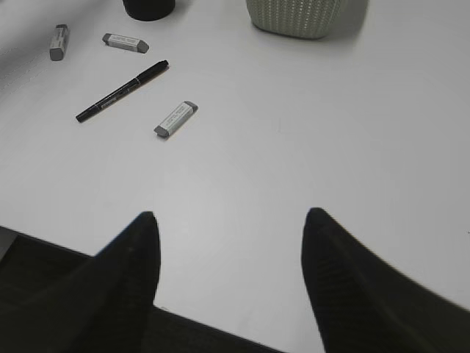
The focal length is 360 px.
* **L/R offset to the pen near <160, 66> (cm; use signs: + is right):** -8.9
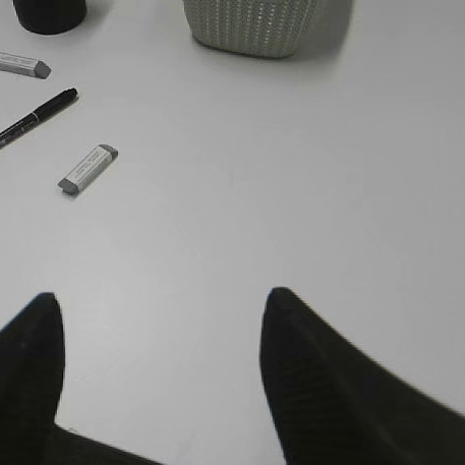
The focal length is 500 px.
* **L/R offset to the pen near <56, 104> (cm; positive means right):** -9.7
